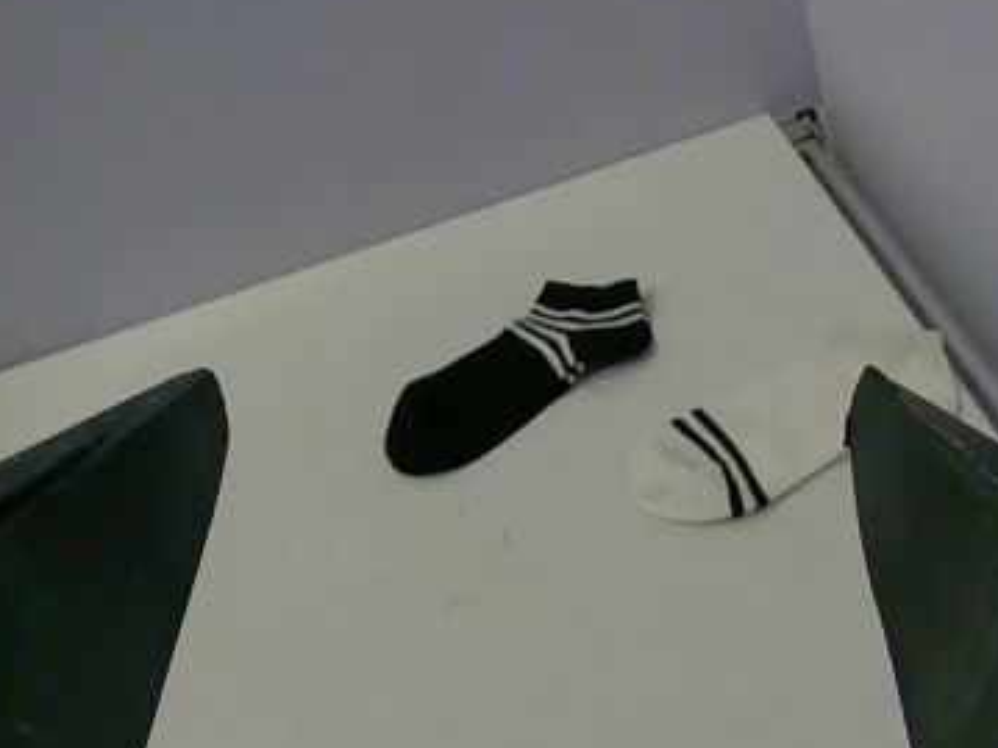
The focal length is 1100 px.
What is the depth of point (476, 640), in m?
0.56
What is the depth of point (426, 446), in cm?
67.5
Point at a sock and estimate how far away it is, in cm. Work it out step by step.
Position in the image: (465, 410)
Opposite edges: (387, 450), (638, 291)
Size in pixels = √((638 − 387)² + (450 − 291)²) = 297 px
Actual size ≈ 19.1 cm
Depth = focal length × actual size / size in pixels = 1100 × 19.1 / 297 = 70.7 cm
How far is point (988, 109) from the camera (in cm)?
55.3
